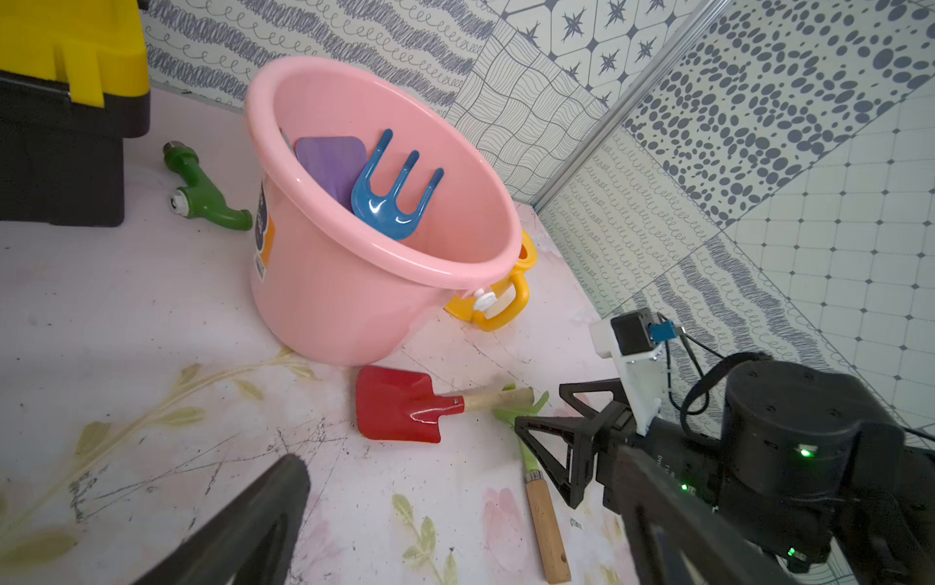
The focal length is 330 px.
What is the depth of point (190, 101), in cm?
40.3
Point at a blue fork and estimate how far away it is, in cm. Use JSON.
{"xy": [378, 210], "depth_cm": 32.2}
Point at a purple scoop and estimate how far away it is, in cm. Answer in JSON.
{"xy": [332, 159], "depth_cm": 30.4}
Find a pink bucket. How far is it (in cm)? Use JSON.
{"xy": [348, 289], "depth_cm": 21.7}
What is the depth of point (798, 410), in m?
0.19
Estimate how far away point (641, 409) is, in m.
0.27
